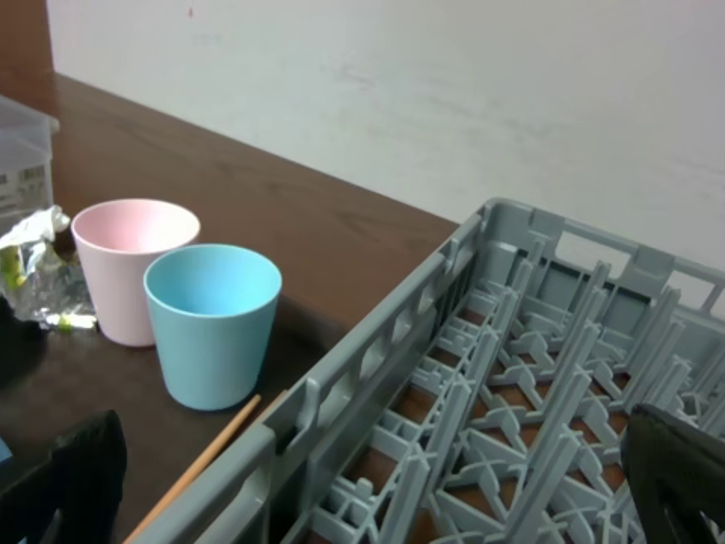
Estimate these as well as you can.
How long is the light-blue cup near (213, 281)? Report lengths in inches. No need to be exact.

Estimated 4 inches.

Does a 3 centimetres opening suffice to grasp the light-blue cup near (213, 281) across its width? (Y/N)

N

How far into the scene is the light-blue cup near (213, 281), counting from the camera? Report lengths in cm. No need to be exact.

I'd estimate 32 centimetres.

